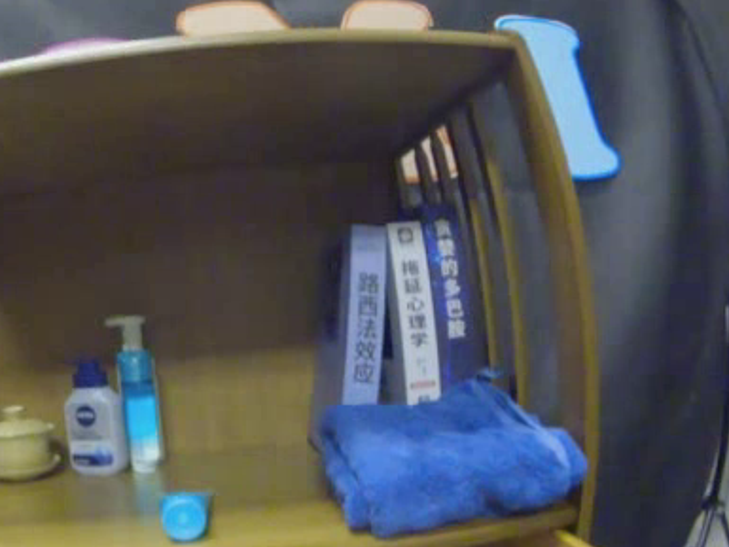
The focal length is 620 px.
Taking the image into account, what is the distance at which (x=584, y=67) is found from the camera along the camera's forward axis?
3.122 ft

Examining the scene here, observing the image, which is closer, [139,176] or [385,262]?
[385,262]

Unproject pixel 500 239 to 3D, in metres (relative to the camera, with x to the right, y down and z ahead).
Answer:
(0.120, -0.036, 0.531)

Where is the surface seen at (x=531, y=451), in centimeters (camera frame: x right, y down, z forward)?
(12.2, 13.0, 40.5)

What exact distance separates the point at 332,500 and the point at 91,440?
28.5cm

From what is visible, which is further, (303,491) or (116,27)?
(116,27)

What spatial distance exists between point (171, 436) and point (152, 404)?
94mm

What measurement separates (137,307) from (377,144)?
1.189 ft

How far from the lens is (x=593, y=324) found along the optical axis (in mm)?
420

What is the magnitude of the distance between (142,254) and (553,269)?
48.0 cm

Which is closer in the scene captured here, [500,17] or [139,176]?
[139,176]

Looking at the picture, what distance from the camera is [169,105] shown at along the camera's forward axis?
1.651 ft

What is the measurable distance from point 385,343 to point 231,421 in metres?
0.246

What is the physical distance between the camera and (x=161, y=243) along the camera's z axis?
71.8 cm

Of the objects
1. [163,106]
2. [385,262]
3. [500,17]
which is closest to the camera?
[163,106]

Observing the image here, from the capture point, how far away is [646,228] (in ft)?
3.100

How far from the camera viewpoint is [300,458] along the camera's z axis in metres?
0.636

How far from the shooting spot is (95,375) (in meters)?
0.601

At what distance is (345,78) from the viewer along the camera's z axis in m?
0.511

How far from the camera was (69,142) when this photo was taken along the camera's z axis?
0.540 m

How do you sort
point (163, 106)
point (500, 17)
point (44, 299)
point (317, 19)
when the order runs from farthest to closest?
point (500, 17) → point (317, 19) → point (44, 299) → point (163, 106)

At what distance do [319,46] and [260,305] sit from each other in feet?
1.302

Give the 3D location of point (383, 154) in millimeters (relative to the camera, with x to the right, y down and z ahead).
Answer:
(31, -167, 759)
